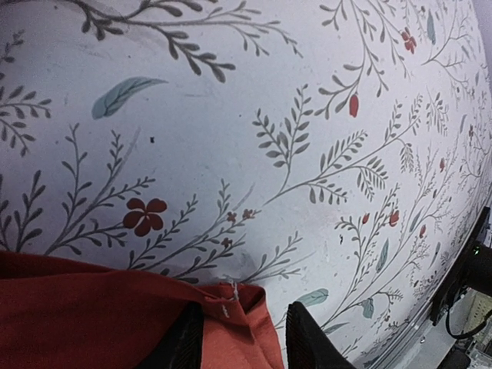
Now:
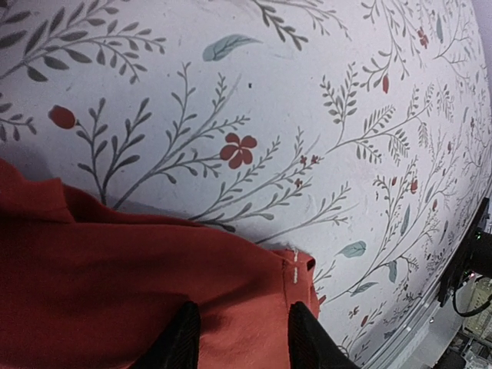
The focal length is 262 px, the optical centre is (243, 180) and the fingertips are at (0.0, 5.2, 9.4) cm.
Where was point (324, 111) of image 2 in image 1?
[259, 155]
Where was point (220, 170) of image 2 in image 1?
[126, 239]
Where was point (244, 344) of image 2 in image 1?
out of view
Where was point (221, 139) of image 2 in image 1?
[122, 206]
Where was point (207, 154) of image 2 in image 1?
[108, 223]
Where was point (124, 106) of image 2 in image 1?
[20, 181]
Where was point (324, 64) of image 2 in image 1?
[260, 95]
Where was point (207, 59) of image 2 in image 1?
[98, 116]
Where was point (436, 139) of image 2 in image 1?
[424, 159]
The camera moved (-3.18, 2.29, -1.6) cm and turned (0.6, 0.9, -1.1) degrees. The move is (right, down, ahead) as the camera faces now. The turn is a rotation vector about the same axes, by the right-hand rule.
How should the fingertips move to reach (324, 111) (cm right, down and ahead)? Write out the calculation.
Same point in image 1: (259, 155)
Lens distortion: small
With the camera's turn undone = (259, 155) rotated by (-0.6, -0.9, 1.1) degrees = (255, 158)
Parallax in x = 255 - 324 = -69 px
Pixels from centre = 255 - 243 = 12 px
Depth = (focal length * move right - pixels from centre * move ahead) / parallax = (262 * (-3.18) - 12 * (-1.6)) / (-69) = (-833.16 - (-19.2)) / (-69) = -813.96 / (-69) = 11.8 cm
Right of the camera ~ 3.8 cm
Down from the camera ~ -3.3 cm
From the fingertips = (right, down, depth) - fingertips = (3.8, -3.3, 11.8) - (0.0, 5.2, 9.4) = (3.8, -8.5, 2.4) cm
Would the fingertips close on that exact spot? no
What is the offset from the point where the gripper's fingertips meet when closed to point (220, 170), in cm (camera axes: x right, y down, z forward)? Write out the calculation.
Same point in image 1: (126, 239)
Lens distortion: too large to triangulate
Depth ~ 9.4 cm
Right of the camera = (x - centre x) * depth / focal length = (220 - 243) * 9.4 / 262 = -0.8 cm
Down from the camera = (y - centre y) * depth / focal length = (170 - 180) * 9.4 / 262 = -0.4 cm
From the fingertips = (right, down, depth) - fingertips = (-0.8, -0.4, 9.4) - (0.0, 5.2, 9.4) = (-0.8, -5.6, 0.0) cm
Would the fingertips close on that exact spot? no
